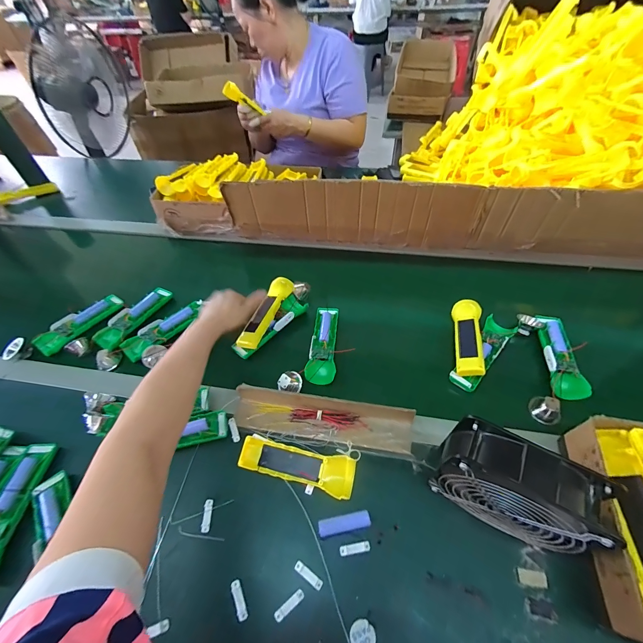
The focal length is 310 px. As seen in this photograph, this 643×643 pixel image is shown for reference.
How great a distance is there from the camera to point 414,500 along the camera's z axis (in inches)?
16.52

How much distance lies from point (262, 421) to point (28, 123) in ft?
8.004

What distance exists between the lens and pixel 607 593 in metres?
0.322

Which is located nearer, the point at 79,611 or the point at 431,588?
the point at 79,611

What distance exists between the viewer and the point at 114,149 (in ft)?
4.515

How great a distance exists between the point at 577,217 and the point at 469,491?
0.607m

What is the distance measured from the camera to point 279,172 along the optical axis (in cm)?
87.0

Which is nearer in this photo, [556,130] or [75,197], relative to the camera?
[556,130]

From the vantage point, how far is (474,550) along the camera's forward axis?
382 mm

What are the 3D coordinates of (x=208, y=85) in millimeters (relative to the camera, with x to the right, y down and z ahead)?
(-469, -984, 1282)

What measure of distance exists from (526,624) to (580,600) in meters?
0.067

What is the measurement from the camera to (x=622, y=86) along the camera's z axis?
639 millimetres

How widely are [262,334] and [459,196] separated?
1.603ft

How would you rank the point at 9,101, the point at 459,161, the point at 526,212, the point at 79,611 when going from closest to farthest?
the point at 79,611, the point at 526,212, the point at 459,161, the point at 9,101

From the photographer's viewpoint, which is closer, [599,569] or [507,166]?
[599,569]

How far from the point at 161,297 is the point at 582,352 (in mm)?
1131

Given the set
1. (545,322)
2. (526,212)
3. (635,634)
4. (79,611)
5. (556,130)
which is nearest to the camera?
(79,611)

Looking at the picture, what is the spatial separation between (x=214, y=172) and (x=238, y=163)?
0.094 metres

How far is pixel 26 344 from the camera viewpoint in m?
0.616

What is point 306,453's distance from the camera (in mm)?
453

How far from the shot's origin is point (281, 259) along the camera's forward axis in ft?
3.342

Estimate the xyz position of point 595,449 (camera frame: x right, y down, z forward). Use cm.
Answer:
(32.8, 15.3, 36.9)

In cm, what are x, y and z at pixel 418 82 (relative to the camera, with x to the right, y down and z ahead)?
(37.6, -92.3, 119.1)
